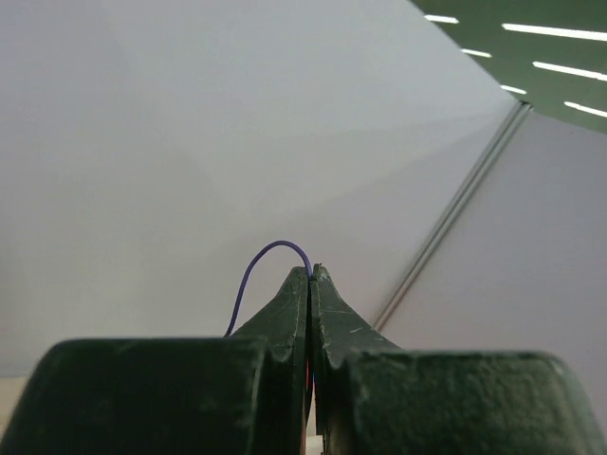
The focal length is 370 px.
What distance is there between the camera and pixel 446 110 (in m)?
0.86

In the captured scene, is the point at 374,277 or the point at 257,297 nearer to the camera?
the point at 257,297

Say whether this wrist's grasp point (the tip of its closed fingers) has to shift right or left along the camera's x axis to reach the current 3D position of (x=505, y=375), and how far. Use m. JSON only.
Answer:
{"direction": "right", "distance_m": 0.016}

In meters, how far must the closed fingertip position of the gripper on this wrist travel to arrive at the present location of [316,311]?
0.05

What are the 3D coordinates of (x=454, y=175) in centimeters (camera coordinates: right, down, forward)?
(39.4, -14.1, 99.3)

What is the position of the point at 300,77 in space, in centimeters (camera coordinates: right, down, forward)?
(-1.5, -27.0, 66.0)

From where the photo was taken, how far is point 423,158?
2.977 ft

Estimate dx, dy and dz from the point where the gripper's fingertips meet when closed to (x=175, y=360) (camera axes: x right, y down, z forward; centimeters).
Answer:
(-1.3, -0.7, -11.6)

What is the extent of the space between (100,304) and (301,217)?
1.443ft

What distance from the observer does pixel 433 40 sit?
2.437 feet

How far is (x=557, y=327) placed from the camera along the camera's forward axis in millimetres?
812

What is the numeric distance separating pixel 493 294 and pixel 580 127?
44.0 cm

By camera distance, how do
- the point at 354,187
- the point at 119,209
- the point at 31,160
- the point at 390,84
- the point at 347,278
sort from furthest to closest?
the point at 347,278 → the point at 354,187 → the point at 390,84 → the point at 119,209 → the point at 31,160

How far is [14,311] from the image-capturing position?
2.110ft

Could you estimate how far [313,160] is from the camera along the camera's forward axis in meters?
0.77

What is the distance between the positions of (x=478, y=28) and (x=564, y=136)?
1.65 metres

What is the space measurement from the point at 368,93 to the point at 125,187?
48.9 cm

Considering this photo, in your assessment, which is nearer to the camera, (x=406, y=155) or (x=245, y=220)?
(x=245, y=220)

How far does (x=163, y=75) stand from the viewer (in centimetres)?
56.2

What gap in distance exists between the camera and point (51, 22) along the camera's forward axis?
47.4 centimetres

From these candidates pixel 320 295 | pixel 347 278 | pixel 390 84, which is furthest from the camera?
pixel 347 278

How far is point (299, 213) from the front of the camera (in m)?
0.82

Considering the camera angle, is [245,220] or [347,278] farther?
[347,278]

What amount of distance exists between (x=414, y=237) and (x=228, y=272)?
1.780 feet

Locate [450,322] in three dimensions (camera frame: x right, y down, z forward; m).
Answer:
(0.388, 0.259, 1.011)

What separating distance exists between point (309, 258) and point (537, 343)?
0.56m

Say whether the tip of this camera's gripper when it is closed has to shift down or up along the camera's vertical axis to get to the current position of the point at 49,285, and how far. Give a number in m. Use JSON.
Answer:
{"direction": "down", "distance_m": 0.083}
